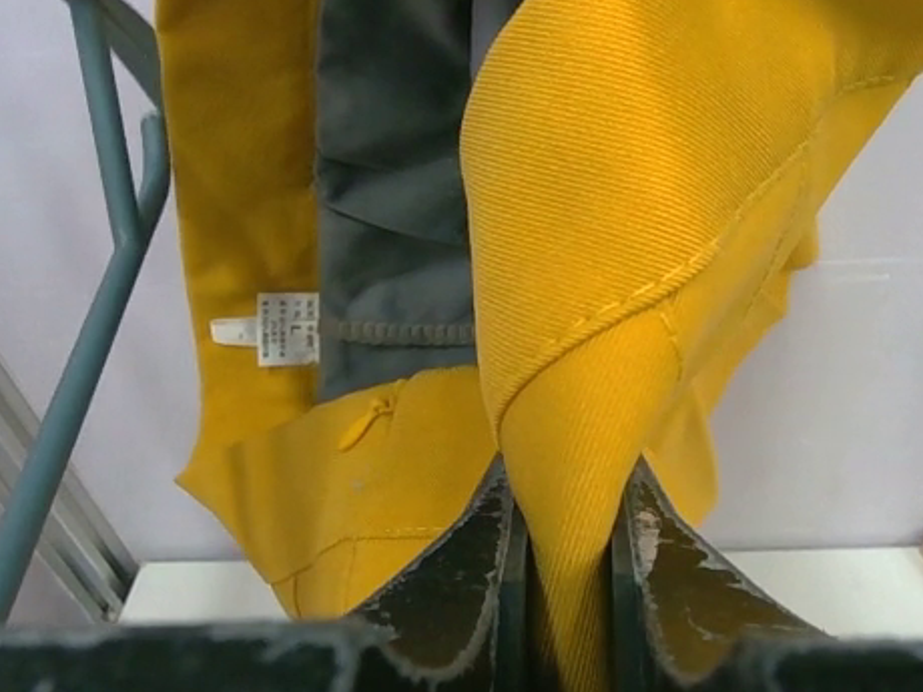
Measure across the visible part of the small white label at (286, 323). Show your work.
Real size ≈ 2.0 cm
Opposite edges: (286, 293), (286, 366)
Size in pixels = 366 - 293 = 73 px
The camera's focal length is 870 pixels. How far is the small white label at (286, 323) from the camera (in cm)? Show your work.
Depth = focal length × real size / size in pixels = 870 × 2.0 / 73 = 23.8 cm
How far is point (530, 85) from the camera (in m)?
0.103
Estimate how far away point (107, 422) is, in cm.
51.3
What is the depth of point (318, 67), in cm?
20.6
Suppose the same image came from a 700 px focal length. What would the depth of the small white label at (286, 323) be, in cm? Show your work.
Depth = focal length × real size / size in pixels = 700 × 2.0 / 73 = 19.2 cm
